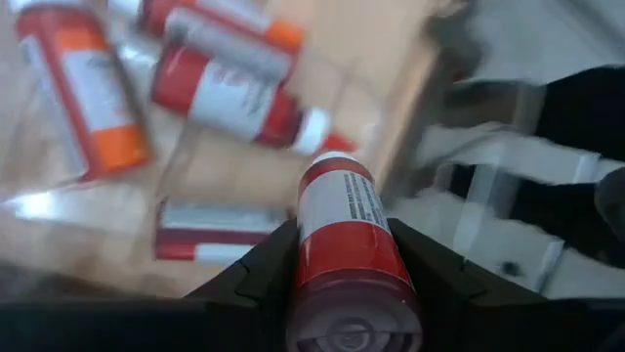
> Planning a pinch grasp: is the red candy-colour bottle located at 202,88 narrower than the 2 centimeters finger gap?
no
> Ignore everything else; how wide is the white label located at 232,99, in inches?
1.5 inches
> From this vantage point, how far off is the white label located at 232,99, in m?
0.169 meters
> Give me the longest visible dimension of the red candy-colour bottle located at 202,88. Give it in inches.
4.8 inches
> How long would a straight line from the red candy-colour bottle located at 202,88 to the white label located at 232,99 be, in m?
0.016 meters
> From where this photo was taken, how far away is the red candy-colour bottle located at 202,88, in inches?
6.5 inches
